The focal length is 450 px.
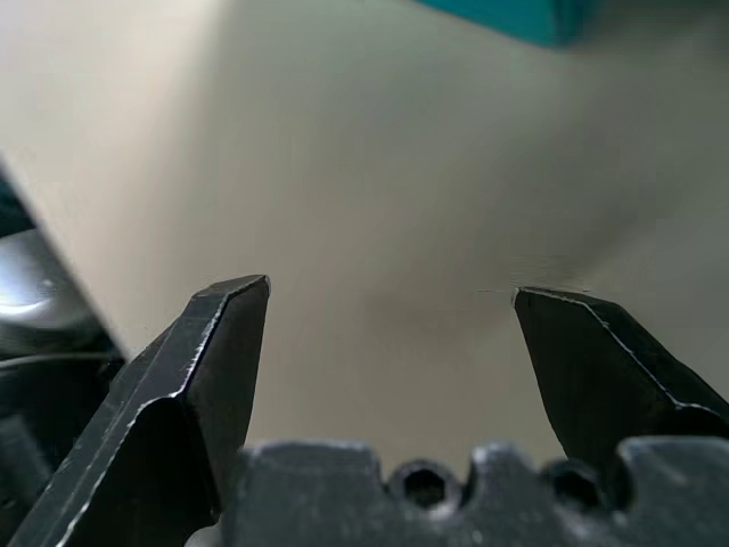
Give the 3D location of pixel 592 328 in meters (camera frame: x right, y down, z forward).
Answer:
(0.038, 0.009, 0.073)

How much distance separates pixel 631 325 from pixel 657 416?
0.016 m

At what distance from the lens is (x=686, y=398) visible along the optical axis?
0.059 meters

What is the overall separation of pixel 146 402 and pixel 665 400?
0.067 m

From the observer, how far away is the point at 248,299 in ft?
0.275

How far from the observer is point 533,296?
0.308 feet

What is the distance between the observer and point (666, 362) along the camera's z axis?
65mm

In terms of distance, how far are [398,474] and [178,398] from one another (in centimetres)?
3.0

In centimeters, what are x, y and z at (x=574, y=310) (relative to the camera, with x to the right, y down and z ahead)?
(3.8, 0.7, 7.9)

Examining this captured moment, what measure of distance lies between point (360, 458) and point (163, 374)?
0.028 meters

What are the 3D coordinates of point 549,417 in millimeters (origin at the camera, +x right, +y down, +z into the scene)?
(37, 28, 88)

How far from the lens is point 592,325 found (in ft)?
0.241

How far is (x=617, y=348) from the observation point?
67 mm

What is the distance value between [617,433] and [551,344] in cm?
2.2

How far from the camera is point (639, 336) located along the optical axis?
6.9cm

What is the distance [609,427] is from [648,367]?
0.013 meters

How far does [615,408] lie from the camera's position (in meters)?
0.068

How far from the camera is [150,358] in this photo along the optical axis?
6.3 centimetres
